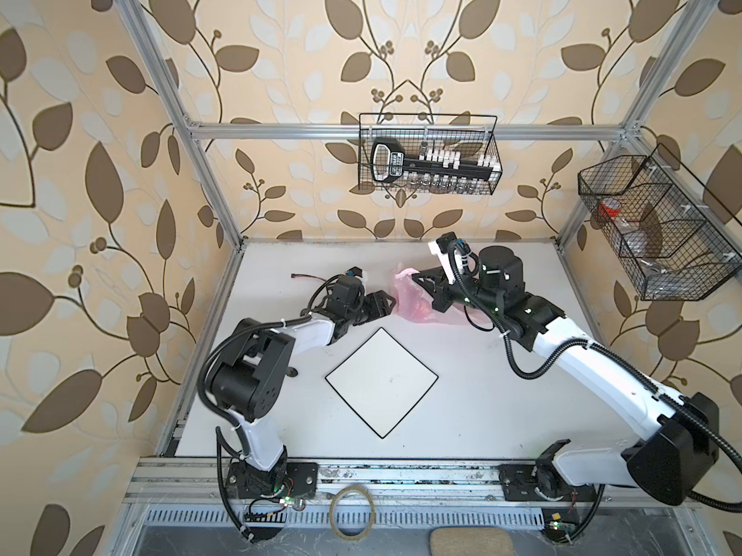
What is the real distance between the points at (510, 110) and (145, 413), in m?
1.182
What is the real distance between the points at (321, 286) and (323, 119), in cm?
45.8
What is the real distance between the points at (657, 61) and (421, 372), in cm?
94.8
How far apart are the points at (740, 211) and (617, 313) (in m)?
0.408
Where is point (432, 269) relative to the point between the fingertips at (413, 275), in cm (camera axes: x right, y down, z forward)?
3.5, -1.1, -3.7
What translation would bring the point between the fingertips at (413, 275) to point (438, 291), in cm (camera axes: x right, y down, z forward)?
3.8, 3.0, -9.6
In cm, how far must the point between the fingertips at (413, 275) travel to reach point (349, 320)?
17.3
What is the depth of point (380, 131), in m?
0.919
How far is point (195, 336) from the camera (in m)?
1.024
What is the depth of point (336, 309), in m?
0.766
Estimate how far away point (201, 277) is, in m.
1.028
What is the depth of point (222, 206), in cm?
114.0
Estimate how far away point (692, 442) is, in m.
0.396
